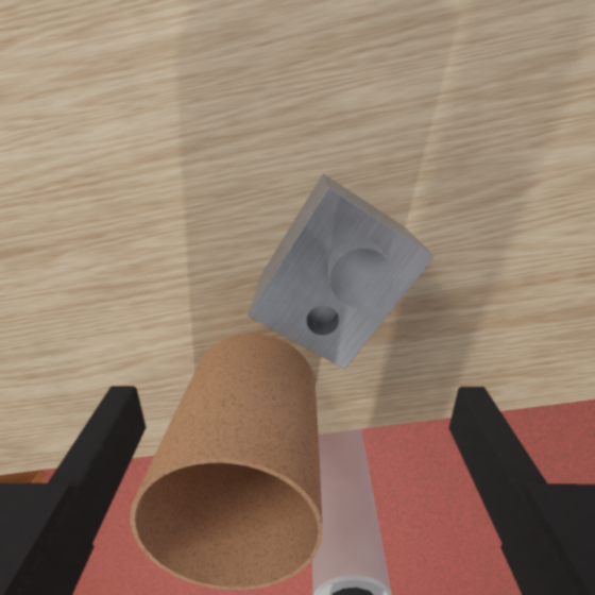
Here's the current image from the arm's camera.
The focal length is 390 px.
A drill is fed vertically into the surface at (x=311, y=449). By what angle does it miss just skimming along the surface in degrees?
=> 1
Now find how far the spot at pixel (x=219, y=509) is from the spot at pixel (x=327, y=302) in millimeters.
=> 181
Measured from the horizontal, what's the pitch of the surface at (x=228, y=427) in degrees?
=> 90
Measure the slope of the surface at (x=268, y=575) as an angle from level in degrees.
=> 90
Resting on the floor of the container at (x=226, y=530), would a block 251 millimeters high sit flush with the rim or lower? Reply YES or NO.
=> NO.
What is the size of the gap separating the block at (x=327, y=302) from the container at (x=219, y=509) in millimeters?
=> 39
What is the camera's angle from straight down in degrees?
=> 23
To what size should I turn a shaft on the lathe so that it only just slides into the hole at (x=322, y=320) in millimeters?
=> 20
